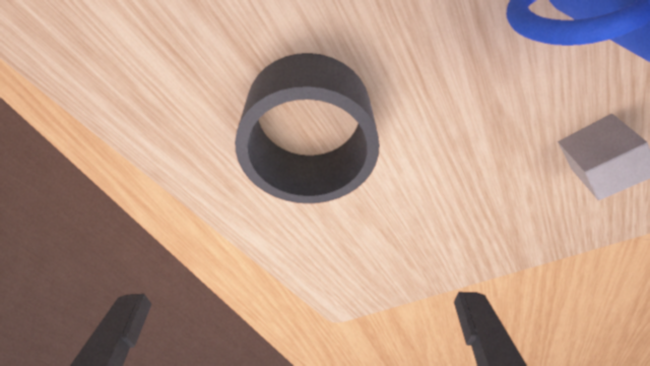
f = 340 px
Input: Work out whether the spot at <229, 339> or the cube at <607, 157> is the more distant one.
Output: spot at <229, 339>
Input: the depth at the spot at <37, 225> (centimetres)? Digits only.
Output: 147.3
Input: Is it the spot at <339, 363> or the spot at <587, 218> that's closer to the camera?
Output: spot at <587, 218>
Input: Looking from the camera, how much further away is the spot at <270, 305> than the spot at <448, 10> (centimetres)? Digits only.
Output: 23.3
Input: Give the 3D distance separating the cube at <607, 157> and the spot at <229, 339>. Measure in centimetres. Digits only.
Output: 240.8
